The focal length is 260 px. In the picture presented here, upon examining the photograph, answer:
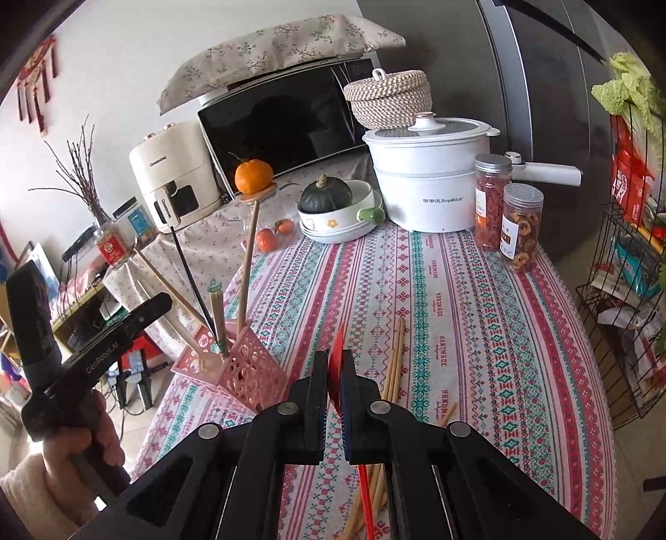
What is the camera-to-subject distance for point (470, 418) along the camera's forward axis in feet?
0.607

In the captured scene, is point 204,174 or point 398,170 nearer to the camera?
point 398,170

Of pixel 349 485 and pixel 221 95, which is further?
pixel 221 95

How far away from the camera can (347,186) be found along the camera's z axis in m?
0.468

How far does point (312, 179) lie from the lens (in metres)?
0.661

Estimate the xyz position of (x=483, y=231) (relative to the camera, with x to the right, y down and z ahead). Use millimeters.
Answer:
(229, -63, 344)

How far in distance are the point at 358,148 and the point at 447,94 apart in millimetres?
301

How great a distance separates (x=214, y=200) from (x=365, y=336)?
1.890 ft

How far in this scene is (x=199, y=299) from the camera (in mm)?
250

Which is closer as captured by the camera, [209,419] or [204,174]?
[209,419]

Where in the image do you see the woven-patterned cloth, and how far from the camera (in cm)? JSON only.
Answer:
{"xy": [458, 316], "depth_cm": 28.4}

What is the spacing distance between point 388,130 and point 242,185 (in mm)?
299

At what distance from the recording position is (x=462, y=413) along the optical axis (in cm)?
19.2

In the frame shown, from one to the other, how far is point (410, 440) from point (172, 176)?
0.720m

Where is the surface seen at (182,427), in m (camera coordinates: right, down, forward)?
(-0.204, 0.206, 0.252)

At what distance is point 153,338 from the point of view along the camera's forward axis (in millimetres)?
709

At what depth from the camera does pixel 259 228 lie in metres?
0.524

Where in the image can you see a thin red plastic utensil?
(335,366)

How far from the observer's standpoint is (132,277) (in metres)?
0.607
